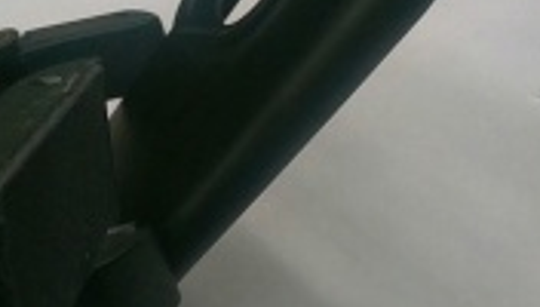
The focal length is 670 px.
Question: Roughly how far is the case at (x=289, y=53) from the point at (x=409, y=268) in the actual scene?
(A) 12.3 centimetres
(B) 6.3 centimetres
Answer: (A) 12.3 centimetres

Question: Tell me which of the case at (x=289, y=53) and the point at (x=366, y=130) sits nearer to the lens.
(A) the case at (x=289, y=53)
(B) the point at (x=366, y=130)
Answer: (A) the case at (x=289, y=53)

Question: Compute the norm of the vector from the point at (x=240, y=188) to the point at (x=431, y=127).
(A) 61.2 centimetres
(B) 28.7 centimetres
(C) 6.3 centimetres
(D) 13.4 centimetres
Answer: (D) 13.4 centimetres

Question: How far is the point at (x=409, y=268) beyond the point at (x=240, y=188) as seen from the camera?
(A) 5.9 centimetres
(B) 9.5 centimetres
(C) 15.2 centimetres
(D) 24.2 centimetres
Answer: (B) 9.5 centimetres

